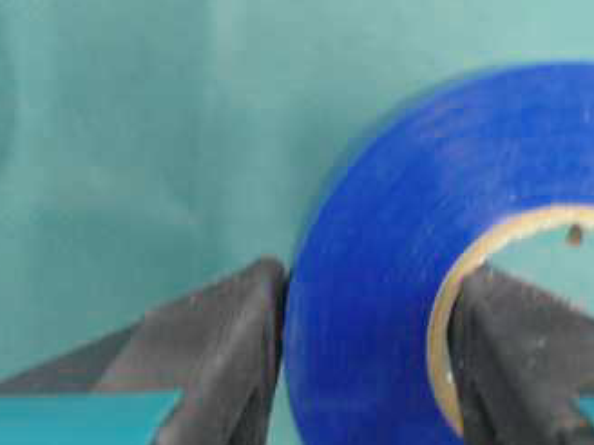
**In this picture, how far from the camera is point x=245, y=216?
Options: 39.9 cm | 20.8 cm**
20.8 cm

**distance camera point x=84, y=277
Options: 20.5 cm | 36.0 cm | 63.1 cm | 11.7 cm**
20.5 cm

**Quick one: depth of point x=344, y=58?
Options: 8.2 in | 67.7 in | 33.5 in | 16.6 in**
8.2 in

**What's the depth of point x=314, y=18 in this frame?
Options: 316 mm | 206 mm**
206 mm

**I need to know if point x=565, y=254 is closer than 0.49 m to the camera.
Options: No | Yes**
Yes

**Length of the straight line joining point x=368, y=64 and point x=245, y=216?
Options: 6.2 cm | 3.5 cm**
3.5 cm

